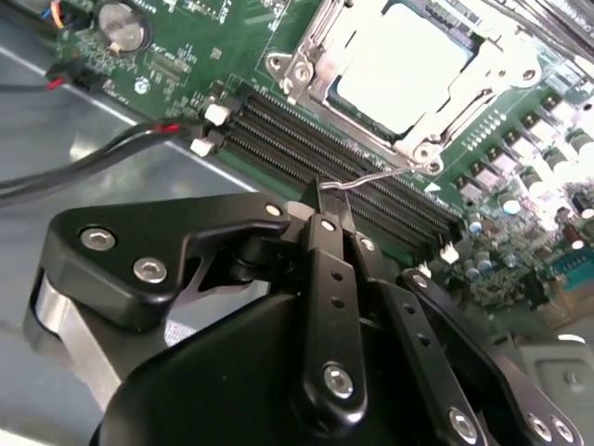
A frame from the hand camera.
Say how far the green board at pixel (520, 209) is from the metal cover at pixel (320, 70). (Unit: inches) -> 5.2
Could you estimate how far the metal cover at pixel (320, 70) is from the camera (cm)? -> 15.9
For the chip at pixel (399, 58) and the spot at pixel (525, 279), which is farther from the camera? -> spot at pixel (525, 279)
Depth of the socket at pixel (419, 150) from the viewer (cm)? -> 17.6
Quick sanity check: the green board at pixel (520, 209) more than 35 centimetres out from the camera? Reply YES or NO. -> NO
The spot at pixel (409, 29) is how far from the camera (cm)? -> 14.3
